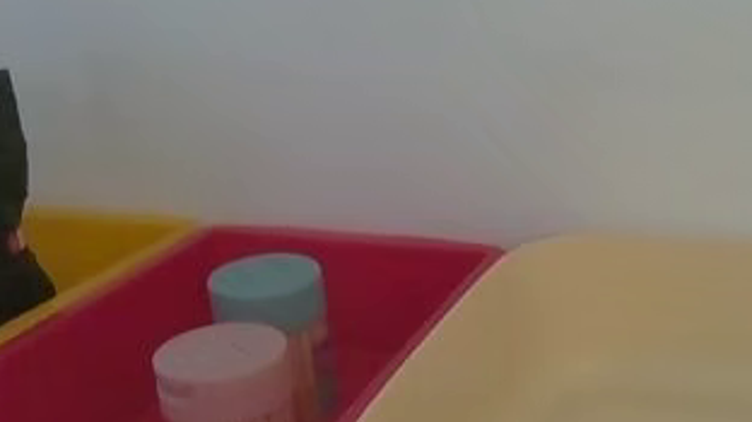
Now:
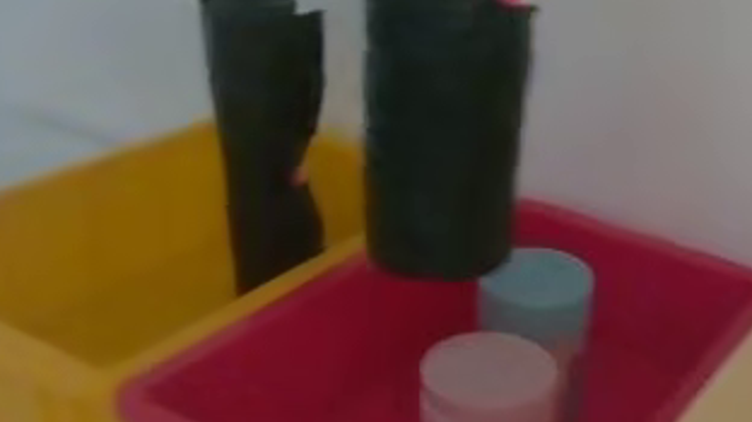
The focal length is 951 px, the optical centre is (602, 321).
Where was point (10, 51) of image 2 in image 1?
out of view
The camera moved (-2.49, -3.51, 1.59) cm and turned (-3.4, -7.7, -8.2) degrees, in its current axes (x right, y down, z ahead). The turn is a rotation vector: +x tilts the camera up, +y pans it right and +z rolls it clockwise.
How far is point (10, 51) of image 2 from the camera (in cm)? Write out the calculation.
In image 1: out of view, so can't triangulate
Depth ~ 69.3 cm
